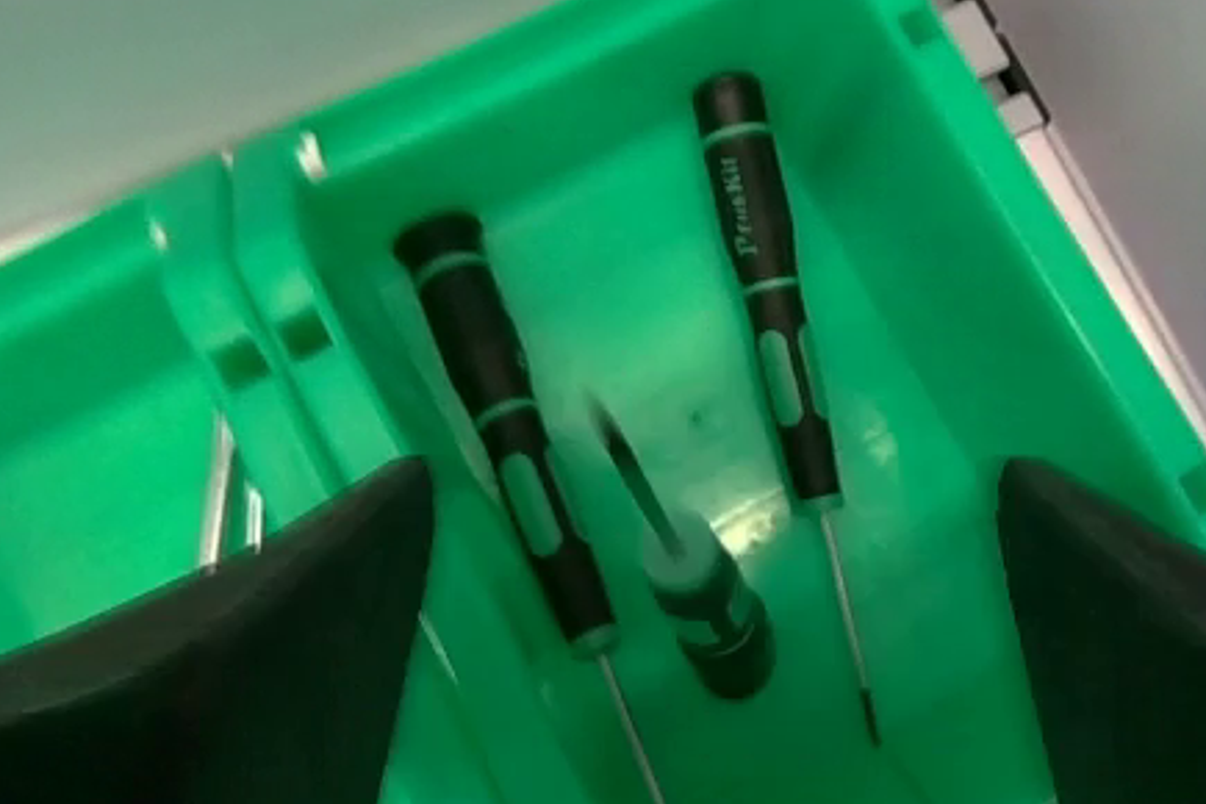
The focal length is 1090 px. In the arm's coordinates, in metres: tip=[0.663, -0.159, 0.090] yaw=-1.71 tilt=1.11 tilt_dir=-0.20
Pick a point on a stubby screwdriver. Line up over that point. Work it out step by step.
Stubby screwdriver: at (705, 603)
Going straight down, the gripper lands at: (672, 533)
Gap right in the image ≈ 0.005 m
Gap up in the image ≈ -0.014 m
Image right, in the arm's axes = (cos(yaw), sin(yaw)) = (cos(-1.71), sin(-1.71)) = (-0.139, -0.990)
Image up, in the arm's axes = (-sin(yaw), cos(yaw)) = (0.990, -0.139)
Move = gap right × image right + gap up × image up = 0.005 × (-0.139, -0.990) + (-0.014) × (0.990, -0.139) = (-0.015, -0.003) m
Target = tip + move = (0.663, -0.159) + (-0.015, -0.003) = (0.648, -0.162) m
Length of the move = √((-0.015)² + (-0.003)²) = 0.015 m
Lined up to begin with (within 0.02 m)? 0.015 < 0.02, so yes
